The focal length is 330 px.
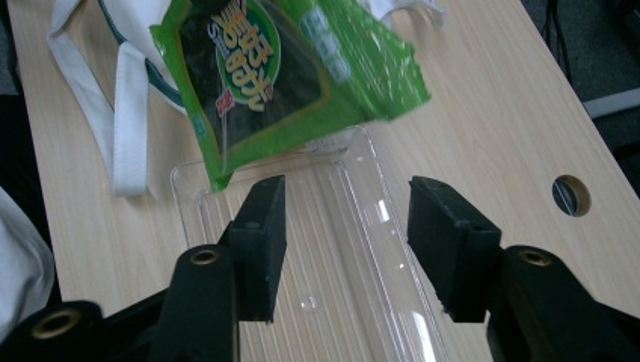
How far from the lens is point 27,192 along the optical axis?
349 mm

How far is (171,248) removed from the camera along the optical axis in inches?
11.58

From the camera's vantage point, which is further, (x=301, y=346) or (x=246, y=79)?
(x=301, y=346)

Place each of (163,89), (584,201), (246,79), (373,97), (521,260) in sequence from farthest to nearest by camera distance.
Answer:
(584,201), (163,89), (246,79), (373,97), (521,260)

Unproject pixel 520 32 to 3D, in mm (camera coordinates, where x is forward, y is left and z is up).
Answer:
(429, -266, 198)

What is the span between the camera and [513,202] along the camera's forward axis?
35.9 centimetres

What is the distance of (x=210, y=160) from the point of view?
0.197 metres

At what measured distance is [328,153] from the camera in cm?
34.1

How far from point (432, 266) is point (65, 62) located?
39.0cm

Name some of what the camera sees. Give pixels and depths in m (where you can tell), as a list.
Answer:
- packet (278, 77): 0.147 m
- clear plastic tray (340, 249)

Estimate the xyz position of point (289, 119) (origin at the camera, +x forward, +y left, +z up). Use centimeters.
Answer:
(14.9, 1.3, 2.8)

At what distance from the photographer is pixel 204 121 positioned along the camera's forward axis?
0.194m

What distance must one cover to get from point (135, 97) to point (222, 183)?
11.9 centimetres

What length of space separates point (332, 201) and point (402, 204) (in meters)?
0.073

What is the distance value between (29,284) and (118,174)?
156 millimetres

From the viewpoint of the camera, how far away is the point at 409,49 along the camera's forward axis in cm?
11.5

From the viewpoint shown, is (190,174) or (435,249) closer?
(435,249)

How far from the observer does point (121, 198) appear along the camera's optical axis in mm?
299
